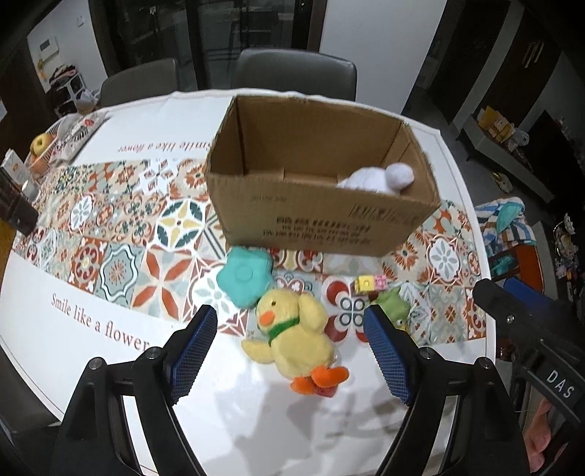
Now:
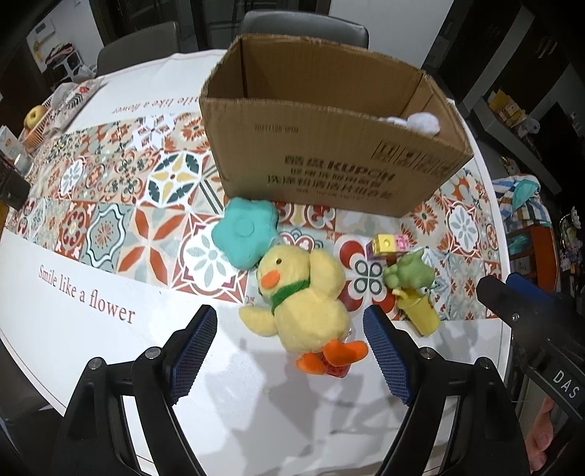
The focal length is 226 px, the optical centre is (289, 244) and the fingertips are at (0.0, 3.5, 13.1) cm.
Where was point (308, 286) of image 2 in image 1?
[297, 323]
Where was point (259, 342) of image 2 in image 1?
[259, 369]
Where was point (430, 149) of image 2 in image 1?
[399, 206]
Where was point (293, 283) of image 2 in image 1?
[286, 321]
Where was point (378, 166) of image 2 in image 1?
[355, 222]
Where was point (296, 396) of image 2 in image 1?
[292, 413]
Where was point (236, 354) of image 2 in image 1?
[239, 378]
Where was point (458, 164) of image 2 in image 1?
[427, 213]
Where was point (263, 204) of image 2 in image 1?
[259, 253]
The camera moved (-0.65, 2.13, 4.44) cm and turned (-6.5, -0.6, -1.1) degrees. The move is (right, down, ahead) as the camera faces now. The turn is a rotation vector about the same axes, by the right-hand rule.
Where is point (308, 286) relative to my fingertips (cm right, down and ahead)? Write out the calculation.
In image 1: (297, 323)
Lens distortion: small
With the camera's turn undone = (297, 323) rotated by (6.5, 0.6, 1.1) degrees = (298, 295)
Parallax in x = 298 − 308 = -10 px
Pixels from centre = 298 − 289 = 9 px
Depth = (focal length × move right − pixels from centre × move ahead) ÷ parallax = (226 × (-0.65) − 9 × 4.44) ÷ (-10) = (-146.9 − 39.96) ÷ (-10) = -186.86 ÷ (-10) = 18.7 cm
Right of the camera = (x − centre x) × depth ÷ focal length = (308 − 289) × 18.7 ÷ 226 = 1.6 cm
Down from the camera = (y − centre y) × depth ÷ focal length = (286 − 244) × 18.7 ÷ 226 = 3.5 cm
From the fingertips = (right, down, depth) − fingertips = (1.6, 3.5, 18.7) − (0.0, 3.5, 13.1) = (1.6, 0.0, 5.6) cm
Between the fingers? no
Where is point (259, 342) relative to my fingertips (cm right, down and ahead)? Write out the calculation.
In image 1: (259, 369)
Lens distortion: too large to triangulate
Depth by eye ≈ 22.8 cm
Right of the camera ≈ -3.3 cm
Down from the camera ≈ 10.8 cm
From the fingertips = (right, down, depth) − fingertips = (-3.3, 10.8, 22.8) − (0.0, 3.5, 13.1) = (-3.3, 7.3, 9.7) cm
Between the fingers? no
